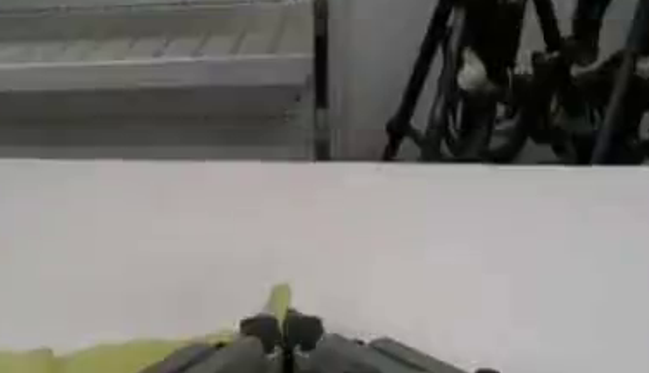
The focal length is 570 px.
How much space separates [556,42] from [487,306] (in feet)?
2.649

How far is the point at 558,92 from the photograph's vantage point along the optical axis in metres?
0.955

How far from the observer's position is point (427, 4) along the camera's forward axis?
119.9 cm

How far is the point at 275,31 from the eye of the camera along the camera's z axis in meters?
0.932

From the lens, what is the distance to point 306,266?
255 millimetres

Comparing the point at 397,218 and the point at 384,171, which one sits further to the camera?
the point at 384,171

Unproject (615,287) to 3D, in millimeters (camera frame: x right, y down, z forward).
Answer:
(117, 41, 241)

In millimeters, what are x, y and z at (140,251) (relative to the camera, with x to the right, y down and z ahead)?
(-88, 31, 266)

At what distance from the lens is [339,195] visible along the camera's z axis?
31.3 centimetres

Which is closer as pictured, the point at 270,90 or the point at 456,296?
the point at 456,296

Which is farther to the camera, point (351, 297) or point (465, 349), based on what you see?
point (351, 297)

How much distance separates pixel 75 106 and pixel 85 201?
0.983 meters

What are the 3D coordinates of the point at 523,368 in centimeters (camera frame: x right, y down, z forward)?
(6.8, 6.3, 20.1)

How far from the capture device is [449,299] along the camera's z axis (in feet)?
0.768

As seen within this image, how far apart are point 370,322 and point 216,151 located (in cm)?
104.6

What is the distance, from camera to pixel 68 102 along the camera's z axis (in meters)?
1.186

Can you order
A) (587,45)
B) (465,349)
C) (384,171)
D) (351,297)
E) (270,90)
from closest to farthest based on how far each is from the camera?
(465,349) < (351,297) < (384,171) < (587,45) < (270,90)

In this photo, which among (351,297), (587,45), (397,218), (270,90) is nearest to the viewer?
(351,297)

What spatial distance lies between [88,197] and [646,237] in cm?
28.4

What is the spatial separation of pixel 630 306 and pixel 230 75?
63.7cm

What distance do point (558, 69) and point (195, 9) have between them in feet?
2.116

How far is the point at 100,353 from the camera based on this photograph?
205 mm

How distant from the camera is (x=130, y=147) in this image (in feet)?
4.030
